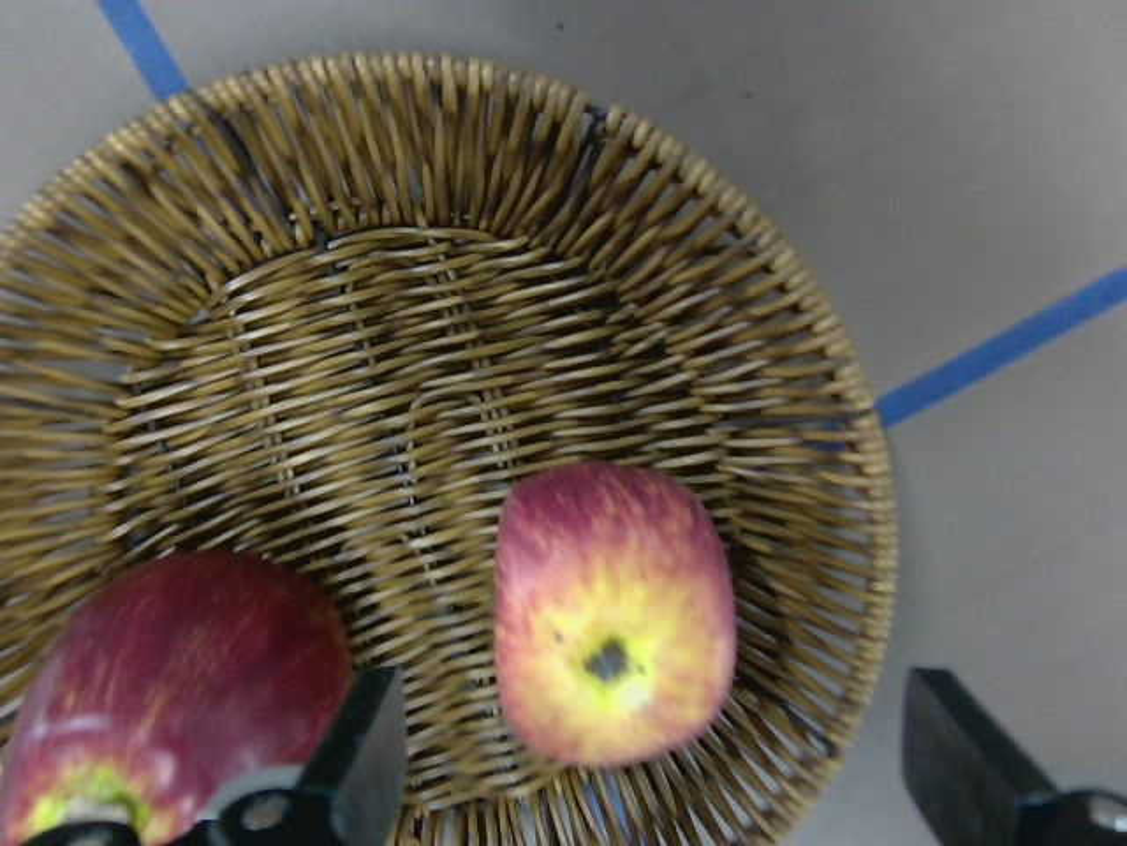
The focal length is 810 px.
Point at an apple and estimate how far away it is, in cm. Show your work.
Position in the image: (617, 607)
Endpoints: (615, 464), (615, 764)
Apparent size = 764 - 464 = 300 px
Actual size ~ 6.4 cm
Distance = focal length * actual size / apparent size = 810 * 6.4 / 300 = 17.3 cm
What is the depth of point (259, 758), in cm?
17.0
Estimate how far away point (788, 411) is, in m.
0.211
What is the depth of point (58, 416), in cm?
21.1
